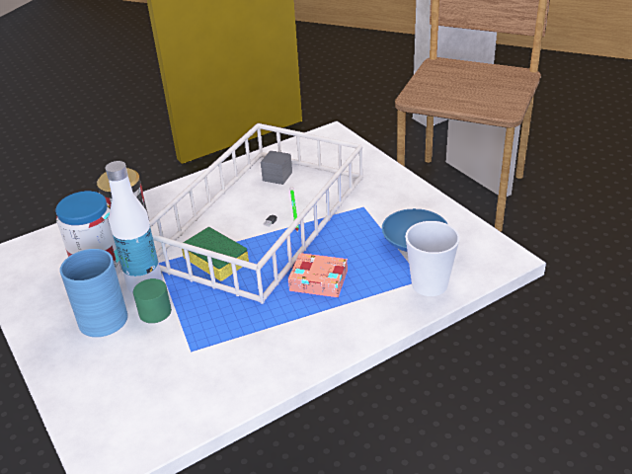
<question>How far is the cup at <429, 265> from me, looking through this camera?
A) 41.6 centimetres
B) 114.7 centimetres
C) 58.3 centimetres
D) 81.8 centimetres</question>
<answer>B</answer>
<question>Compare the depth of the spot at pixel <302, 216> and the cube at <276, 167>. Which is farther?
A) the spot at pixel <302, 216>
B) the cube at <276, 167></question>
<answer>B</answer>
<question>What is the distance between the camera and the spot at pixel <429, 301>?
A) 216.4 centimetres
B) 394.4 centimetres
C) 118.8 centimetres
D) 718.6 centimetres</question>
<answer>C</answer>
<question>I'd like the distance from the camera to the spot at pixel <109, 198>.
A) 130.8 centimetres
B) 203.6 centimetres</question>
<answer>A</answer>
